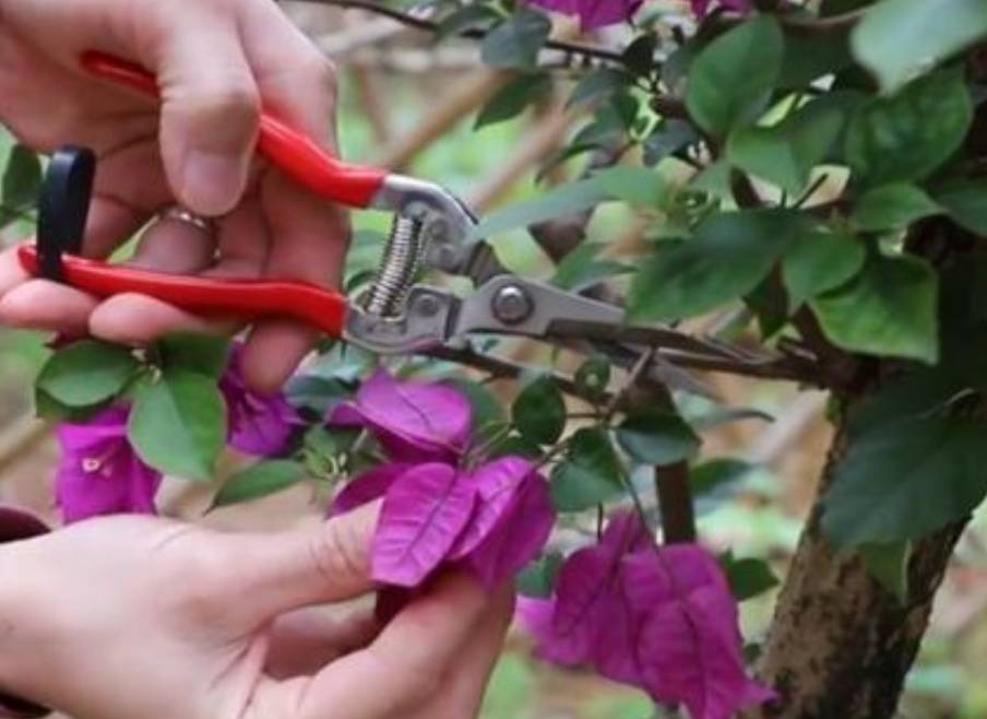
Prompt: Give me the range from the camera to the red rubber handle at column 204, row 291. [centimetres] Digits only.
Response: 84.2

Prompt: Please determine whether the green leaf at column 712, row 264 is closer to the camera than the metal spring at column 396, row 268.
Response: Yes.

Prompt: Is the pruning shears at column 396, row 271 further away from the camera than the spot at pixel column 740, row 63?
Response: Yes.

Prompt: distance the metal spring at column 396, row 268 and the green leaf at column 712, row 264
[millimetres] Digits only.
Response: 177

